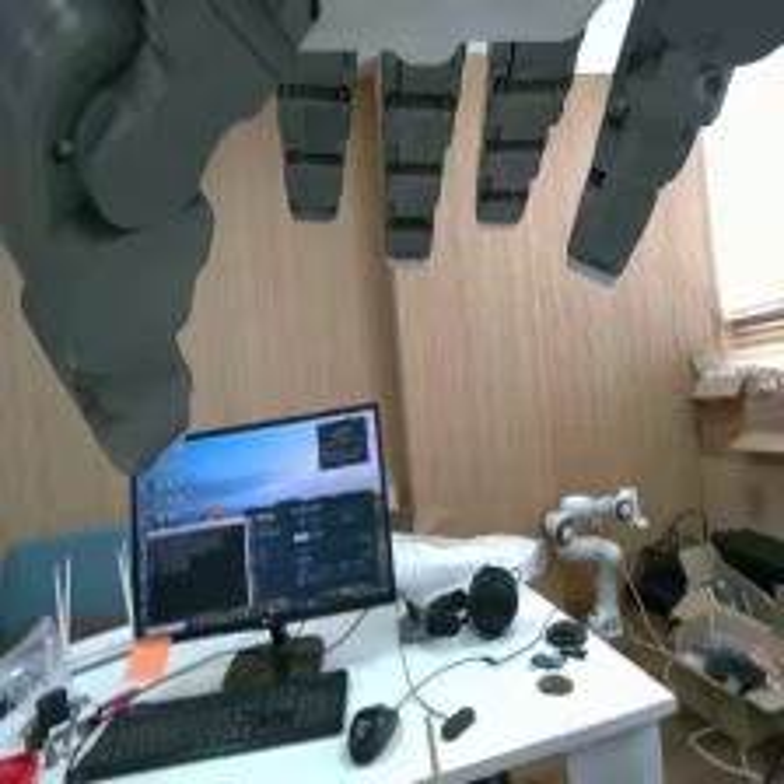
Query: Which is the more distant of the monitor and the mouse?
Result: the monitor
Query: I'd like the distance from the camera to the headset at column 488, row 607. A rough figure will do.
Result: 1.00 meters
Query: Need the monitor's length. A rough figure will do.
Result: 0.53 meters
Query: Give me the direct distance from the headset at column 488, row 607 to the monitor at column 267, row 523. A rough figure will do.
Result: 0.48 meters
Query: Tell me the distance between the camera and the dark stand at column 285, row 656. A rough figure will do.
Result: 1.01 meters
